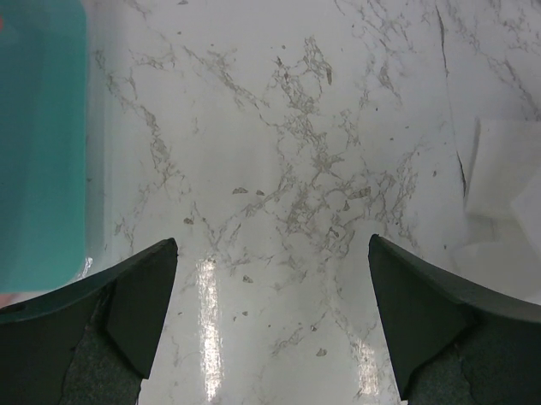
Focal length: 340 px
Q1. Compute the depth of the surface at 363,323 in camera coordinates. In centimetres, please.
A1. 33.8

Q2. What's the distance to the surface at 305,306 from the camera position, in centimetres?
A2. 33.9

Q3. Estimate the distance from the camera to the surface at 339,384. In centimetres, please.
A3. 32.9

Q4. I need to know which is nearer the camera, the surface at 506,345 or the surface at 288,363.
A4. surface at 506,345

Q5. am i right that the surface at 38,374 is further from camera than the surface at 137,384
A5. No

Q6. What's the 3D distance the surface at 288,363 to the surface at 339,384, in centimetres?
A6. 5.4

